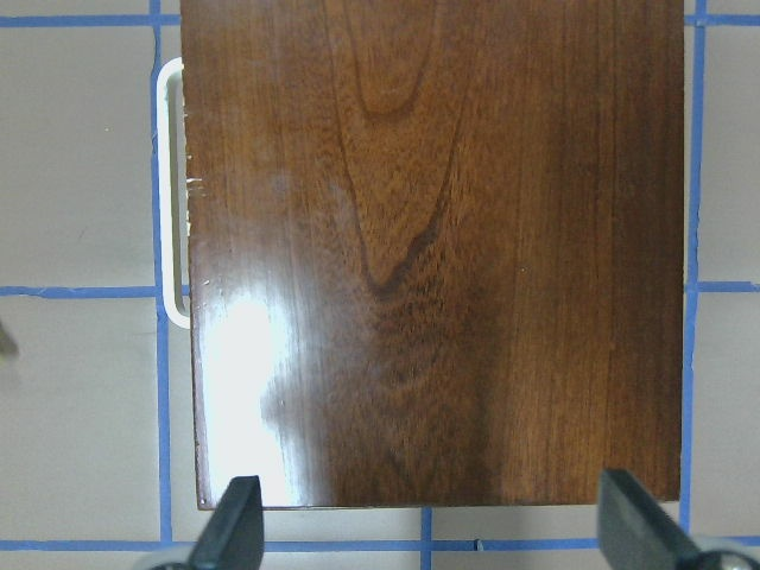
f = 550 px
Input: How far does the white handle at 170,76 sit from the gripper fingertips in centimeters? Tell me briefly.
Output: Around 31.5 cm, I'd say.
